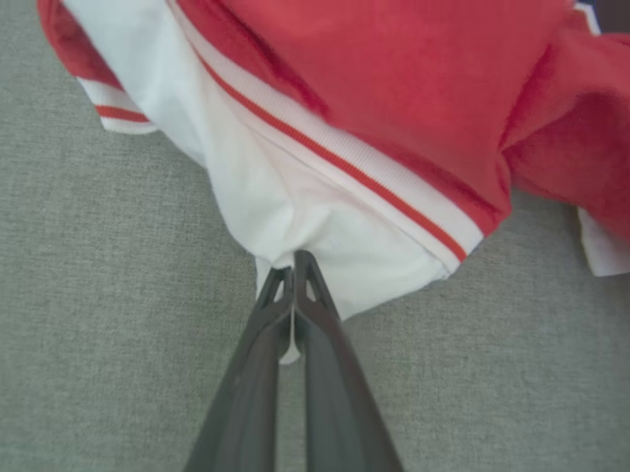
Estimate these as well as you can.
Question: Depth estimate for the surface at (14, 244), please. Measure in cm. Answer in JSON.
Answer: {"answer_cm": 10.5}

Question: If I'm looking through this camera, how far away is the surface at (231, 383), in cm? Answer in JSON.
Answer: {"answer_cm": 6.1}

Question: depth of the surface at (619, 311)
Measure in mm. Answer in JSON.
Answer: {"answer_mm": 131}

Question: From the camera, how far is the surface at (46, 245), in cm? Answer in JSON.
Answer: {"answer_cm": 10.6}

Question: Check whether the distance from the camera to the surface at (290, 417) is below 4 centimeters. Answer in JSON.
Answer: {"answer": false}

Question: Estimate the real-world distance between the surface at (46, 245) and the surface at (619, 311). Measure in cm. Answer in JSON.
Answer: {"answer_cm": 21.9}

